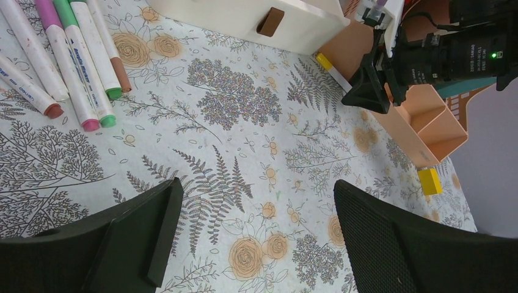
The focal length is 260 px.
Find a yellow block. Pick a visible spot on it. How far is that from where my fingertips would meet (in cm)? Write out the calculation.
Where the fingertips would meet: at (256, 182), depth ~ 14.9 cm
Yellow block: at (429, 180), depth ~ 51.2 cm
Ahead = object depth - fingertip depth = 51.2 - 14.9 = 36.3 cm
Right of the fingertips ~ 33.5 cm
Down from the fingertips ~ 4.4 cm
Distance = sqrt(ahead**2 + right**2 + down**2) = sqrt(36.3**2 + 33.5**2 + 4.4**2) = 49.6 cm
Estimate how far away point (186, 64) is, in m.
0.29
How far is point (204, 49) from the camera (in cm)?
31.2
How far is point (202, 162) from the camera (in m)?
0.27
